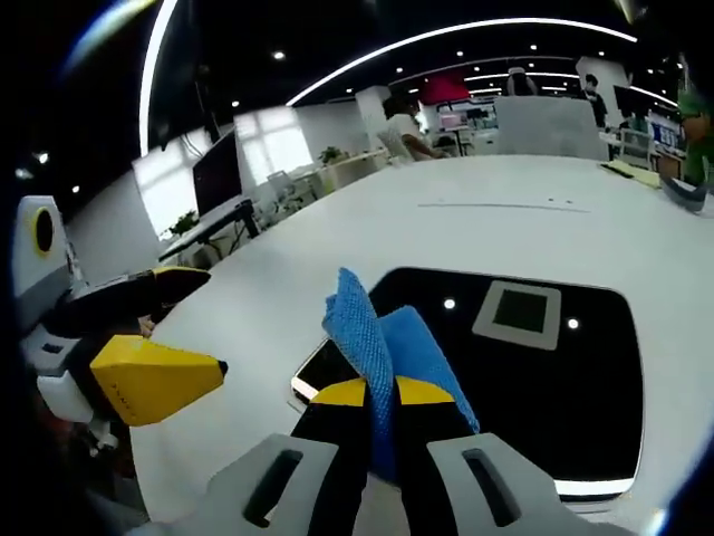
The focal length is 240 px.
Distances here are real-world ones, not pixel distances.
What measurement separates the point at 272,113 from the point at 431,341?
216.58 inches

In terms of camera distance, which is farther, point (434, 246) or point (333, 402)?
point (434, 246)

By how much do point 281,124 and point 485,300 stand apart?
542.1 cm

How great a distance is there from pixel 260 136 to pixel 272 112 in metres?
0.69

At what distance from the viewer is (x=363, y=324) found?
115mm

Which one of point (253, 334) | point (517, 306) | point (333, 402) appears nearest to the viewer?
point (333, 402)

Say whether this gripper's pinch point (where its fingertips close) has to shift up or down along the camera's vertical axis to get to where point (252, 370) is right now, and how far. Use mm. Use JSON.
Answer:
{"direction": "down", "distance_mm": 28}

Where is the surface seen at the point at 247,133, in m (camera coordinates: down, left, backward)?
(-2.786, 2.428, -3.575)

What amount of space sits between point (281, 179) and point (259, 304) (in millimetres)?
3907

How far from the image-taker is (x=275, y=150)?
13.312 feet

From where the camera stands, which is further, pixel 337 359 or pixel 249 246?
pixel 249 246

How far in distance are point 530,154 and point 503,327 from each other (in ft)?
3.00

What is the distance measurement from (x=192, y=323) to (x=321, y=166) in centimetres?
414.4

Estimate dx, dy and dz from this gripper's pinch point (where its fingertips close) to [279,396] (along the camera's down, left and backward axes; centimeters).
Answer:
(3.4, 7.7, -1.8)

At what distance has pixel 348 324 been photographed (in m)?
0.11

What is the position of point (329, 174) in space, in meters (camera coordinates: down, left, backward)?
(-1.550, 0.628, -3.396)

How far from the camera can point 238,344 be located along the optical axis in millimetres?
212

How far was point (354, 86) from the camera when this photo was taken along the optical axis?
4.41 meters

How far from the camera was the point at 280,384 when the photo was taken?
0.16 meters

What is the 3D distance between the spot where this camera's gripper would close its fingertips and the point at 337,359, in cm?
4.9

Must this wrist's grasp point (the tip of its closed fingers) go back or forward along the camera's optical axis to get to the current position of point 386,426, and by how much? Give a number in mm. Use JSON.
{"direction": "back", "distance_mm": 45}

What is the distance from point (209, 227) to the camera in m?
0.50

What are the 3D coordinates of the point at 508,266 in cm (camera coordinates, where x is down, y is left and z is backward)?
(-0.8, -12.9, -19.5)

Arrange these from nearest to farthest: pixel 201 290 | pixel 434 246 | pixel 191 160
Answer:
pixel 434 246 → pixel 201 290 → pixel 191 160

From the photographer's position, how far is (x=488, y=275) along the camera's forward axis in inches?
7.40

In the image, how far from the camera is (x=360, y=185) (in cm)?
75.5
